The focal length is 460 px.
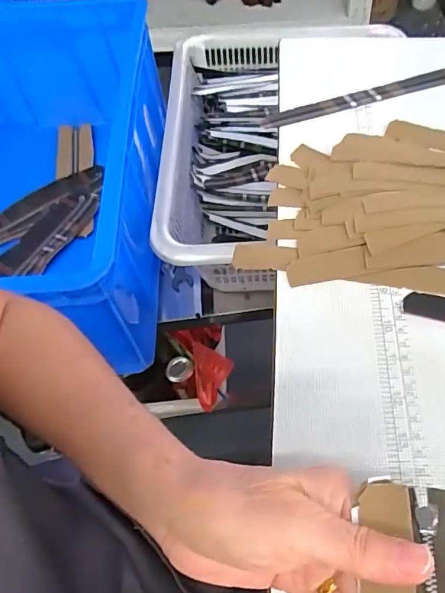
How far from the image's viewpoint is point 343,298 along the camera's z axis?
0.32m

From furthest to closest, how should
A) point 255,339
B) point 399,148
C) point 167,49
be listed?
point 167,49 > point 255,339 > point 399,148

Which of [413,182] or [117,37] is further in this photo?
[117,37]

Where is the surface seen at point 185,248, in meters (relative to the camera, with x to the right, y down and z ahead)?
(-0.036, -0.051, 0.499)

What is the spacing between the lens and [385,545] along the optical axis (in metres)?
0.18

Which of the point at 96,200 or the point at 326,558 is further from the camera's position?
the point at 96,200

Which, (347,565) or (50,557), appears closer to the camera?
(347,565)

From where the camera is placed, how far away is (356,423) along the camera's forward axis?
0.885 ft

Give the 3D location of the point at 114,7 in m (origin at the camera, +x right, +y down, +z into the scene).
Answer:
(-0.149, -0.415, 0.686)

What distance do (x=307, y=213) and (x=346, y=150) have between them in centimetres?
7.5

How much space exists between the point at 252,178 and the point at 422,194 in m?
0.35

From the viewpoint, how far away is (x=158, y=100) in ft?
2.67

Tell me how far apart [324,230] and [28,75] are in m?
0.67

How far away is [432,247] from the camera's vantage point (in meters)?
0.31

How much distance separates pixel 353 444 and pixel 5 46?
79.0 cm

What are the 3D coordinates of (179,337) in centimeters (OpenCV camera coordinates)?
(-7.5, 7.6, 88.6)

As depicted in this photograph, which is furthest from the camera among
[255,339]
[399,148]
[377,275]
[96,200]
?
[255,339]

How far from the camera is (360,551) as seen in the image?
0.18 m

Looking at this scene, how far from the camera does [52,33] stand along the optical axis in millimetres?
731

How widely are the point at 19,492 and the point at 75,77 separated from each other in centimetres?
72.1

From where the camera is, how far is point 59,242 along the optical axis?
2.268ft

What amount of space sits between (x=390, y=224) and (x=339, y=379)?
119mm

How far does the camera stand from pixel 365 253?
32.1 centimetres
